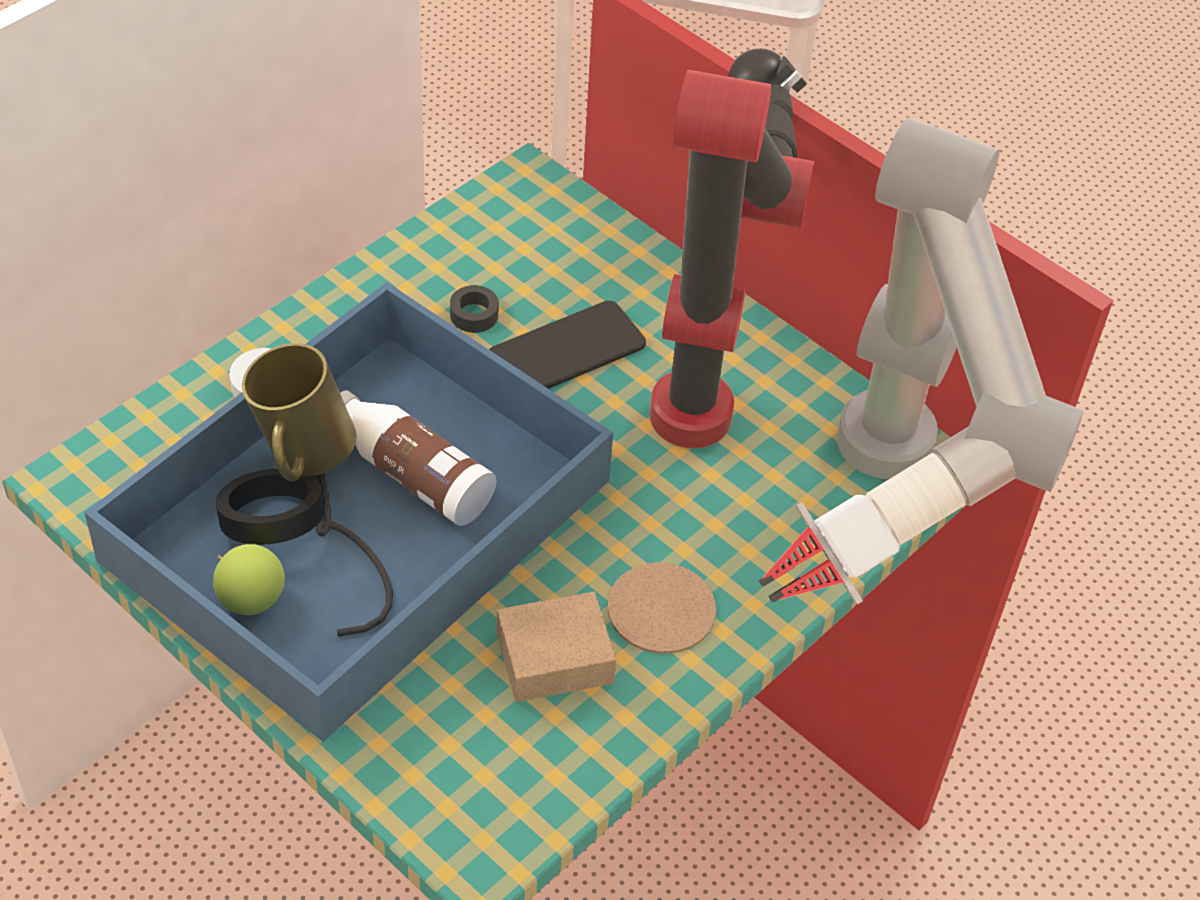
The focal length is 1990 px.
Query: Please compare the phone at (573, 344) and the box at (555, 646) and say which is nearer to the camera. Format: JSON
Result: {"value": "box"}
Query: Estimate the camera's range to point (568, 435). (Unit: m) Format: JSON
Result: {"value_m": 1.96}
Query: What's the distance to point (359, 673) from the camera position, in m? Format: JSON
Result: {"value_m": 1.75}
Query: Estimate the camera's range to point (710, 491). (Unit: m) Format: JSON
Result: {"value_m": 1.97}
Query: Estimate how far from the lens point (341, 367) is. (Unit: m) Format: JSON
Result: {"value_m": 2.03}
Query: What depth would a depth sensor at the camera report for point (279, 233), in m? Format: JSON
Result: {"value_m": 2.37}
